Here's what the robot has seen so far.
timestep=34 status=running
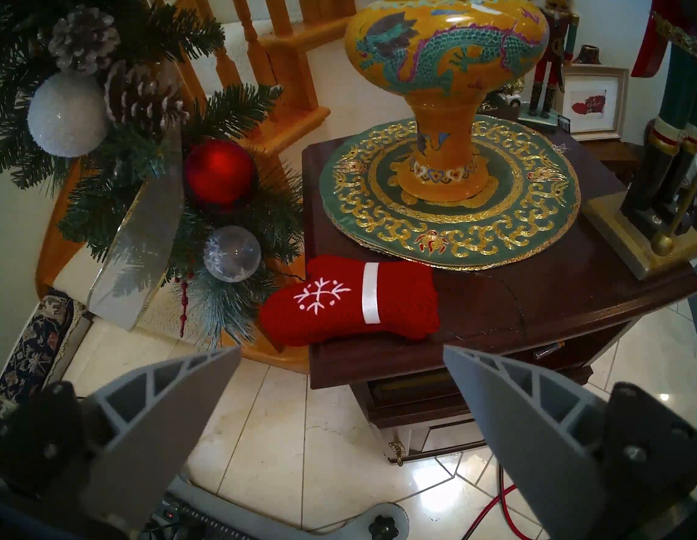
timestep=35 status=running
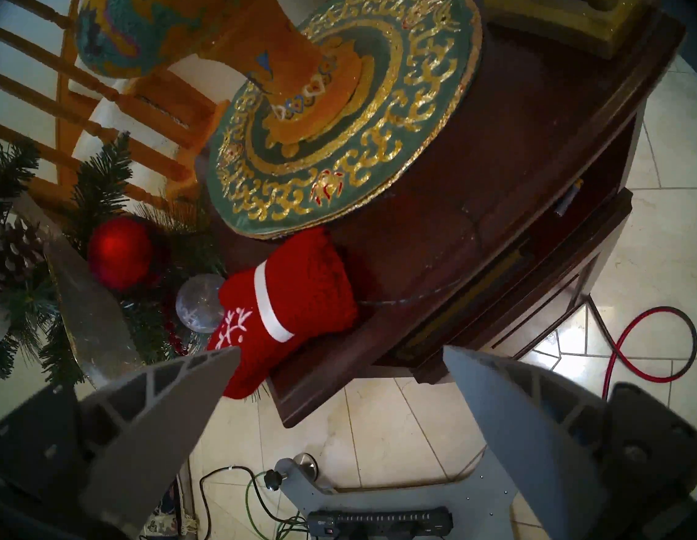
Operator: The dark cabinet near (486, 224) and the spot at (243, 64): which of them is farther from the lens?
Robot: The spot at (243, 64).
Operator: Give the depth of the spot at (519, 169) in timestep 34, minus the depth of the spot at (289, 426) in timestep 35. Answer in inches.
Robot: 4.7 in.
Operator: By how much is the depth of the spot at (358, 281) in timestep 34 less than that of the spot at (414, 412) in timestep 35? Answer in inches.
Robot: 22.8 in.
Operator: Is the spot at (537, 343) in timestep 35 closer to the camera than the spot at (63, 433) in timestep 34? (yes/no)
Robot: No.
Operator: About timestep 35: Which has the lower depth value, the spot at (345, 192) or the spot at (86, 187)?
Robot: The spot at (345, 192).
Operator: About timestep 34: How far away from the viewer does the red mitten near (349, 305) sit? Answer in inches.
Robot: 7.5 in.
